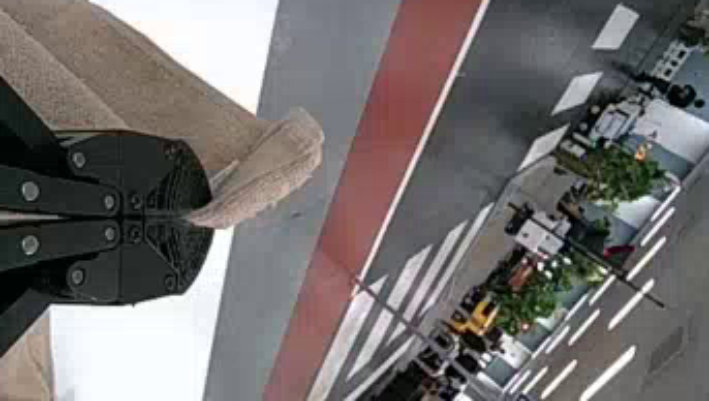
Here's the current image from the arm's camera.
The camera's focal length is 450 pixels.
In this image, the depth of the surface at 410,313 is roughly 6.52 metres.
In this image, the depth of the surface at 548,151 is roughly 7.62 metres.
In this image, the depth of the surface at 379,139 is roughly 2.73 metres.
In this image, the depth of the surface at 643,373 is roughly 5.13 metres.
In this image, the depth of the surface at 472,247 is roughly 7.12 metres.
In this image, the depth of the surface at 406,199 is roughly 3.70 metres.
